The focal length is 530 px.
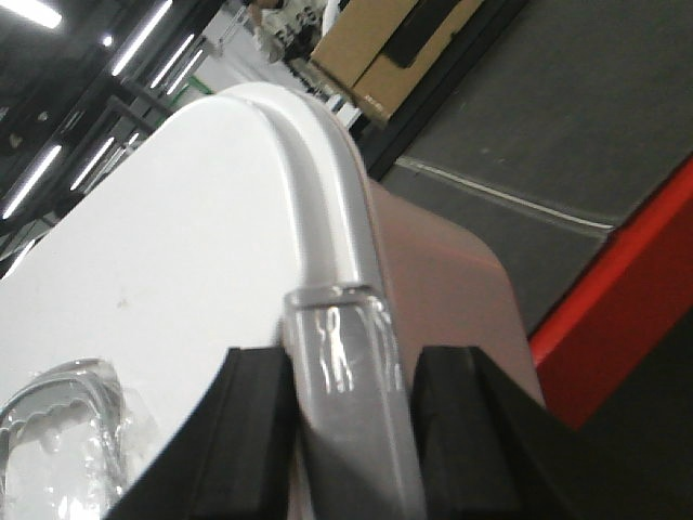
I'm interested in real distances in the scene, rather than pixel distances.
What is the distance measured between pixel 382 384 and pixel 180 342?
0.075 meters

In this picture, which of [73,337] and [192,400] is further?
[73,337]

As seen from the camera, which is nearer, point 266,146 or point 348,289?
point 348,289

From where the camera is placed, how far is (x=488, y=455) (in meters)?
0.075

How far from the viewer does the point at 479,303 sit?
0.590 ft

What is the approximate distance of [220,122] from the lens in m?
0.166

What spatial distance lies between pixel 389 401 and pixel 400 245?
5.4 centimetres

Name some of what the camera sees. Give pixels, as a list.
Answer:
- brown cardboard box (363, 60)

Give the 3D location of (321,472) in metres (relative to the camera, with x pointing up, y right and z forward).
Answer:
(-0.038, -0.004, 0.090)

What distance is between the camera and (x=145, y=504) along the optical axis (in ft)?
0.215

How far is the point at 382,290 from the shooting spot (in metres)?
0.116

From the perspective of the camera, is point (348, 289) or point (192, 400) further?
point (192, 400)

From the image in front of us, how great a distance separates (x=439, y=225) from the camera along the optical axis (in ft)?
0.610

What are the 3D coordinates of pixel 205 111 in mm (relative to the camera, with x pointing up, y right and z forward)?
(43, -45, 176)

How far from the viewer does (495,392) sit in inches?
3.42

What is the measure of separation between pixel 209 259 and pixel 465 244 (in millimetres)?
98

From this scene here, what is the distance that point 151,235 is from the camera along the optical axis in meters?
0.178

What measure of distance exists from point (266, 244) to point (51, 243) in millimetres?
158
